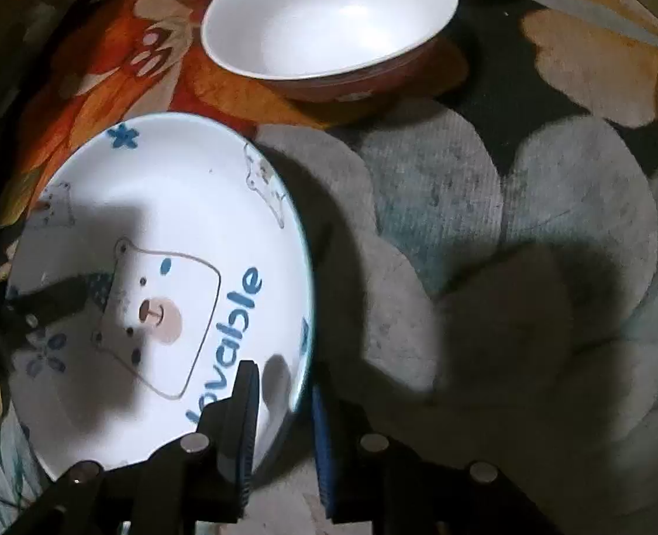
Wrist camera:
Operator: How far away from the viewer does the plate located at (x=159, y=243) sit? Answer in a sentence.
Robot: The plate located at (x=159, y=243) sits about 152mm away.
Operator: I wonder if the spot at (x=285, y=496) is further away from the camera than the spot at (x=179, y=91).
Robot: No.
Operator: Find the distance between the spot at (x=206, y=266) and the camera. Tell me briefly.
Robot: 145mm or so.
